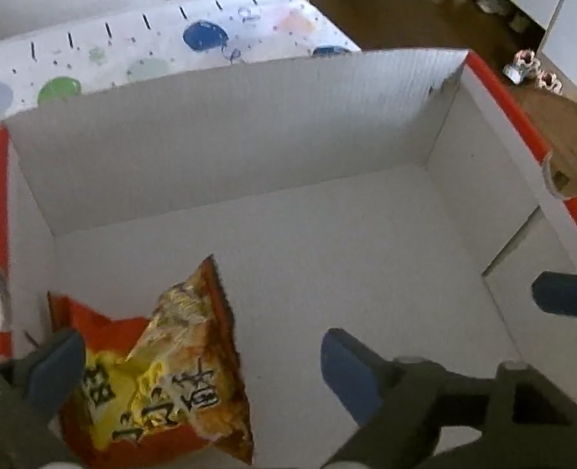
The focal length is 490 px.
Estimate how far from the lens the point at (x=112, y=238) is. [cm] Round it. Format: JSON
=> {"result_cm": 29}
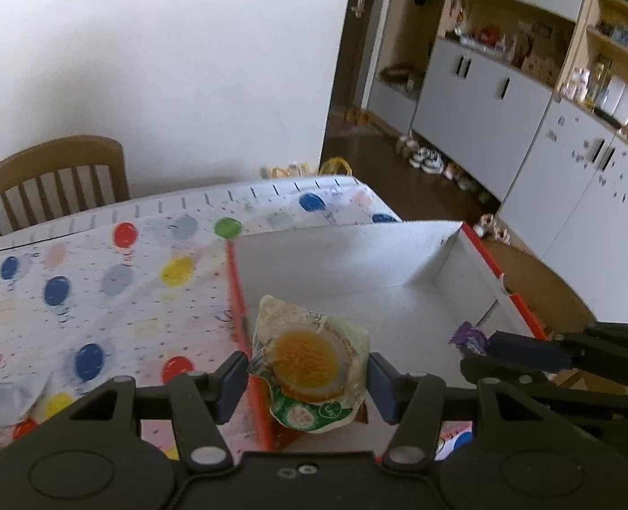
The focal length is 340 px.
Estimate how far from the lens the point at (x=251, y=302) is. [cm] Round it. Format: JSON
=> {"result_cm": 36}
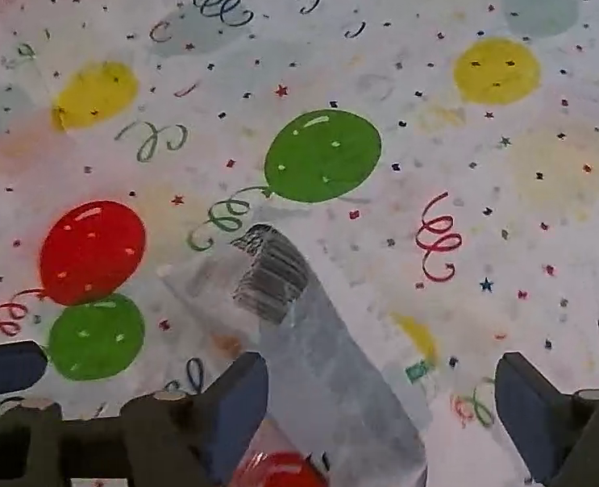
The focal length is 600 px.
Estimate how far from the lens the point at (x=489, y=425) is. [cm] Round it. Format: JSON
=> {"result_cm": 20}
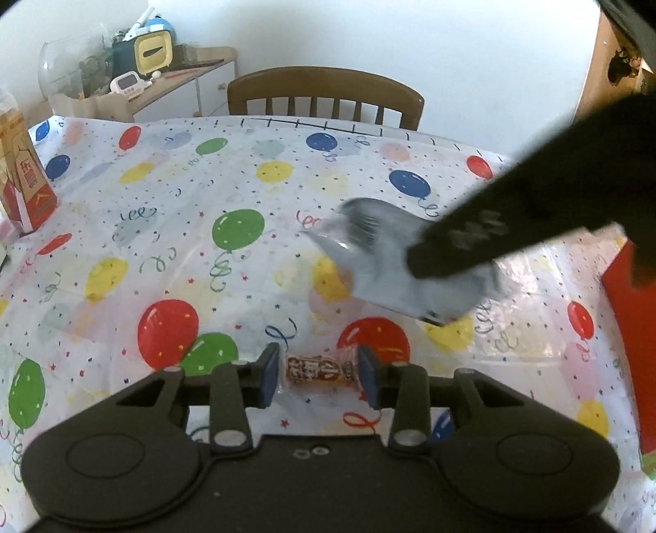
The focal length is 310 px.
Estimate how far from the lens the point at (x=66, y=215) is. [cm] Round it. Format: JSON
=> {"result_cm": 25}
